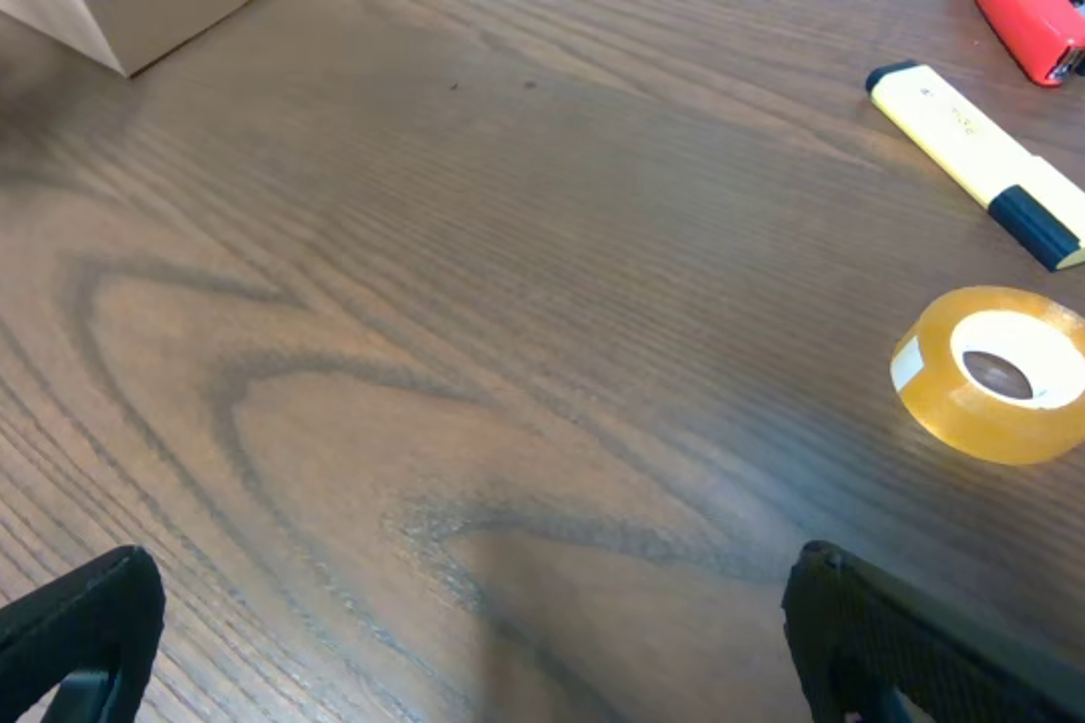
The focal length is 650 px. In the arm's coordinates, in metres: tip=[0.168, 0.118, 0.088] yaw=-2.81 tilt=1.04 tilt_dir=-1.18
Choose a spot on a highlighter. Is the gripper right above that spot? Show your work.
Highlighter: pixel (1043, 209)
Where the gripper would land: (502, 694)
Offset right in the picture: about 0.200 m
Offset up in the picture: about 0.152 m
Picture right, in the arm's axes = (cos(yaw), sin(yaw)) = (cos(-2.81), sin(-2.81)) = (-0.946, -0.326)
Picture up, in the arm's axes = (-sin(yaw), cos(yaw)) = (0.326, -0.946)
Move = offset right * picture right + offset up * picture up = 0.200 * (-0.946, -0.326) + 0.152 * (0.326, -0.946) = (-0.140, -0.209) m
Target = tip + move = (0.168, 0.118) + (-0.140, -0.209) = (0.028, -0.091) m
Length of the move = sqrt((-0.140)^2 + (-0.209)^2) = 0.252 m
Lined up (within 0.02 m)? 0.252 >= 0.02, so no
